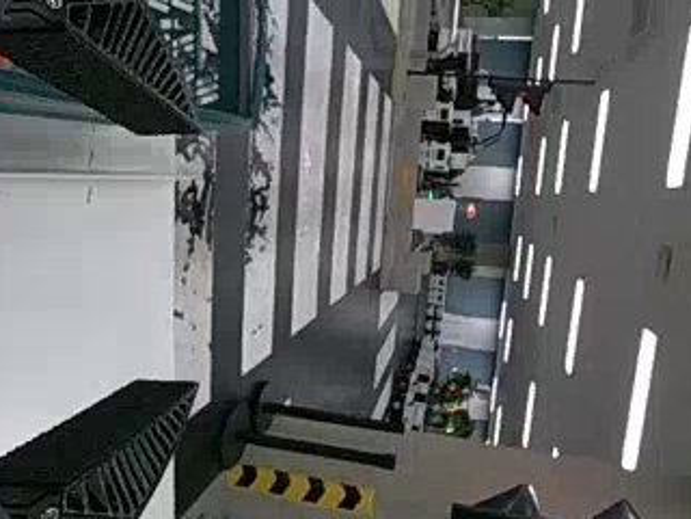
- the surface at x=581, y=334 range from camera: 571.5 centimeters.
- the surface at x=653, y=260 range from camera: 379.1 centimeters.
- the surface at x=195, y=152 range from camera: 196.4 centimeters.
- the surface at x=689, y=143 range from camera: 333.0 centimeters.
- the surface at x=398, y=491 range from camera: 246.4 centimeters.
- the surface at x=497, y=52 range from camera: 1405.5 centimeters.
